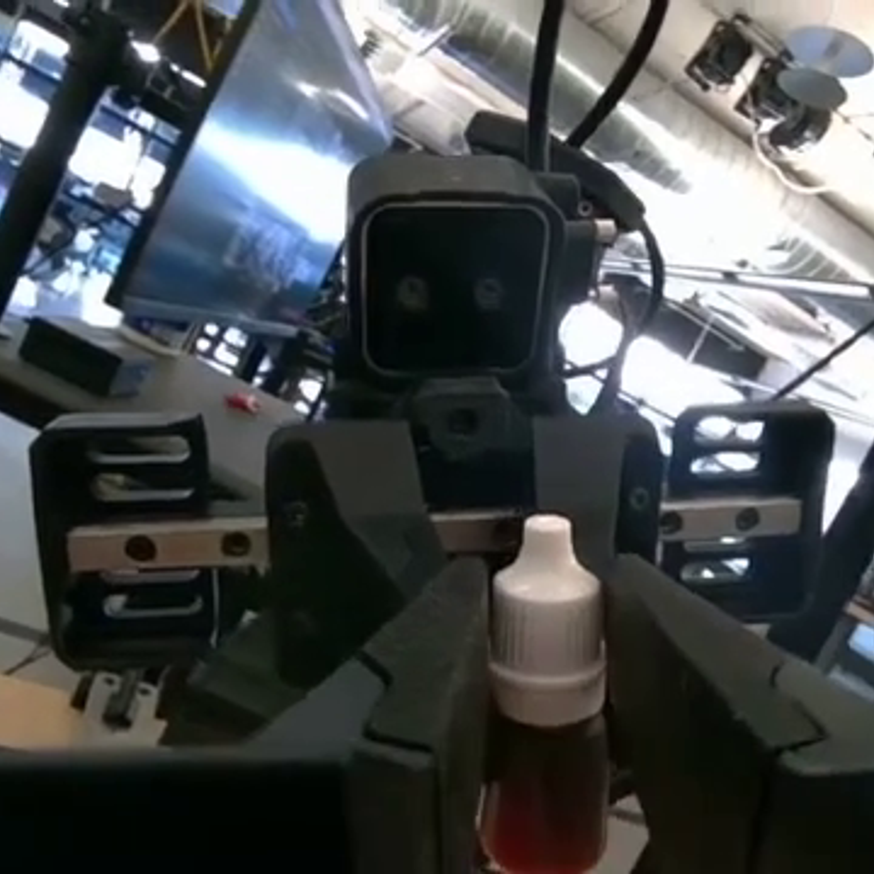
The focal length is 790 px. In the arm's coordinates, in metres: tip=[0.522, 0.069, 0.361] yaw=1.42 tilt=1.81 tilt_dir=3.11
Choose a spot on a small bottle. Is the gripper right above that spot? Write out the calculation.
Small bottle: pixel (549, 617)
Spot straight below the gripper: (540, 582)
Gap right in the picture: about 0.001 m
Gap up in the picture: about -0.012 m
Picture right, in the arm's axes = (cos(yaw), sin(yaw)) = (cos(1.42), sin(1.42)) = (0.150, 0.989)
Picture up, in the arm's axes = (-sin(yaw), cos(yaw)) = (-0.989, 0.150)
Move = gap right * picture right + gap up * picture up = 0.001 * (0.150, 0.989) + (-0.012) * (-0.989, 0.150) = (0.012, -0.001) m
Target = tip + move = (0.522, 0.069) + (0.012, -0.001) = (0.534, 0.068) m
Distance to move = sqrt(0.012^2 + (-0.001)^2) = 0.012 m
Lined up (within 0.02 m)? 0.012 < 0.02, so yes
